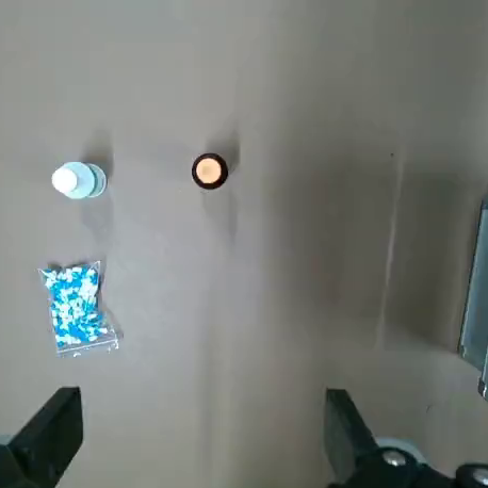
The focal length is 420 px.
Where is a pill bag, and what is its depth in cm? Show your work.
Location: (82, 327)
Opposite edges: (71, 266), (89, 348)
Apparent span = √((89 − 71)² + (348 − 266)²) = 84 px
Real span ≈ 12.6 cm
Distance = focal length × real span ÷ apparent span = 420 × 12.6 ÷ 84 = 63.0 cm
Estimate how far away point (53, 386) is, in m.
0.630
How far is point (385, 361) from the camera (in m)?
0.627
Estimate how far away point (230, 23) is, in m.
0.541
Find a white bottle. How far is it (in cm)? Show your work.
Location: (78, 180)
Opposite edges: (78, 162), (78, 198)
Apparent span = 198 − 162 = 36 px
Real span ≈ 4.4 cm
Distance = focal length × real span ÷ apparent span = 420 × 4.4 ÷ 36 = 51.3 cm
